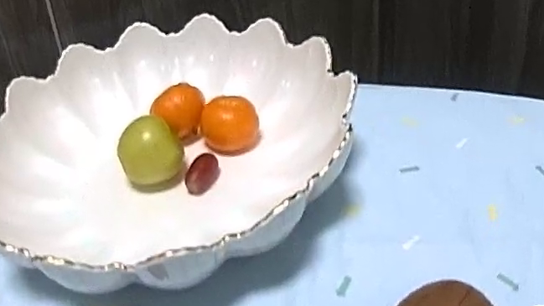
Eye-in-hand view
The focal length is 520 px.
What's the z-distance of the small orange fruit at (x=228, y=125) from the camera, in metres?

Approximately 0.367 m.

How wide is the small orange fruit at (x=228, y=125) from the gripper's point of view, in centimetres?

Approximately 4.4 cm.

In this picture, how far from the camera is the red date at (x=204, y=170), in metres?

Approximately 0.347 m.

